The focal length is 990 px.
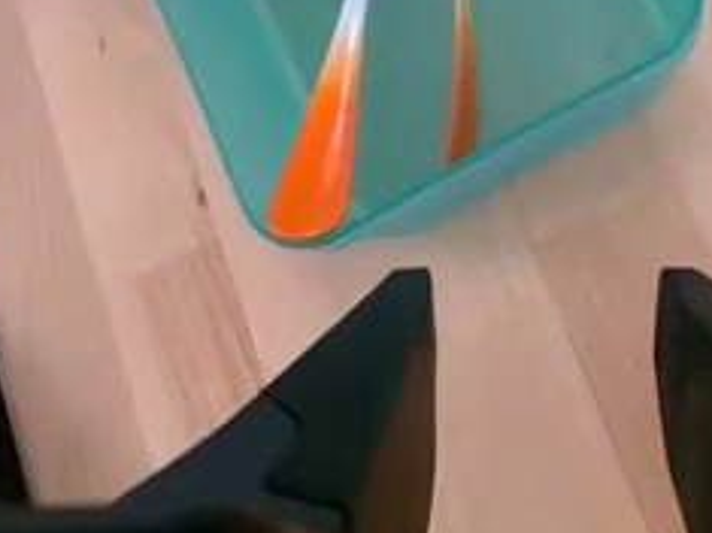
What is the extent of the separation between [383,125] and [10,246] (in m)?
0.142

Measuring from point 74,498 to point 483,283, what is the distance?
154 mm

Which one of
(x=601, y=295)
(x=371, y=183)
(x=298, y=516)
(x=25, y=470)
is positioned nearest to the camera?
(x=298, y=516)

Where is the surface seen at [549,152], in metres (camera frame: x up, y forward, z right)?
(0.033, 0.284, 0.057)

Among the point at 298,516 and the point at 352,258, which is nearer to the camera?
the point at 298,516

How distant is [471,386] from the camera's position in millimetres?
295

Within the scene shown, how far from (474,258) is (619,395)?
58 mm

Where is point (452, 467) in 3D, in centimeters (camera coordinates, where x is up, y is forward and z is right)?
(-5.9, 29.5, 2.9)

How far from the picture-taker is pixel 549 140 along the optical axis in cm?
26.8

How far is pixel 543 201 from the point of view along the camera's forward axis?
0.290 metres

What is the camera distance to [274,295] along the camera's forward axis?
31.9 cm

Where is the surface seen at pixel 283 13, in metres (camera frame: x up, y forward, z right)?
(0.084, 0.324, -0.024)

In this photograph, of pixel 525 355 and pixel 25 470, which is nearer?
pixel 525 355

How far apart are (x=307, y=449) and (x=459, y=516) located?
9.23 inches

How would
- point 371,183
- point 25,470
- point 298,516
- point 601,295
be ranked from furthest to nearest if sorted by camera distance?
1. point 25,470
2. point 371,183
3. point 601,295
4. point 298,516

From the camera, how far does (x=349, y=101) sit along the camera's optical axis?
0.258 metres

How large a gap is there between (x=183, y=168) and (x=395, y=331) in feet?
0.835

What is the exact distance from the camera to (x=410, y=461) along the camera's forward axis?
3.34 inches

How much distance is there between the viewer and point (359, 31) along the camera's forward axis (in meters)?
0.267

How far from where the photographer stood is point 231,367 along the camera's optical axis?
12.70 inches

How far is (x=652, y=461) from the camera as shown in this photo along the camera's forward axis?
275 mm

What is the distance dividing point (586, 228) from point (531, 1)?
0.072 metres
